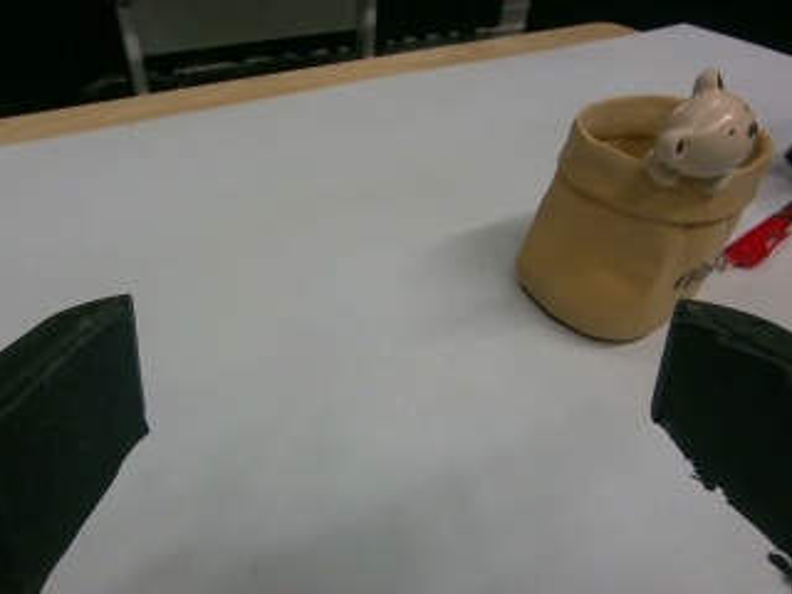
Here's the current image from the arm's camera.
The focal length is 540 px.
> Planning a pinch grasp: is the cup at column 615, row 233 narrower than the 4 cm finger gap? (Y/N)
N
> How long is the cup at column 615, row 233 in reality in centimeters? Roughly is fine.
around 10 cm
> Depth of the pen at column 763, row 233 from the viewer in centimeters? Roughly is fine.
Roughly 27 cm from the viewpoint.
